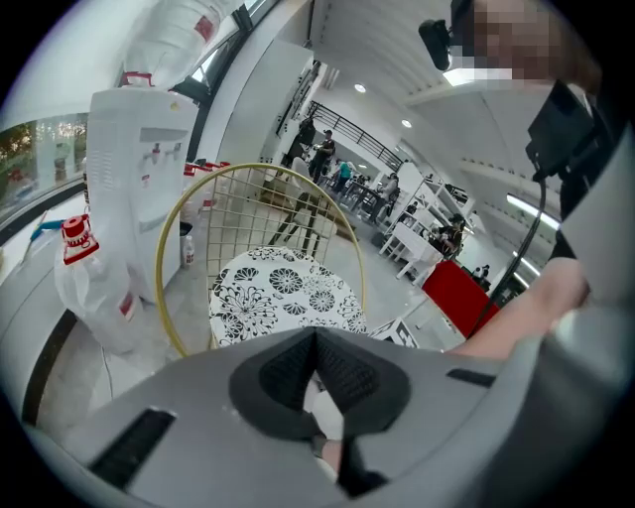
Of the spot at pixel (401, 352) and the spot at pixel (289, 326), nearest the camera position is the spot at pixel (401, 352).
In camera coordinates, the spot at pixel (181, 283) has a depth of 66.3 cm.
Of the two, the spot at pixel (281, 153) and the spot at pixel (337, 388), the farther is the spot at pixel (281, 153).
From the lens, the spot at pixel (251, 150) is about 119.8 cm away.
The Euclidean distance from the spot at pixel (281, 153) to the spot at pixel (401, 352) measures 263.9 cm.
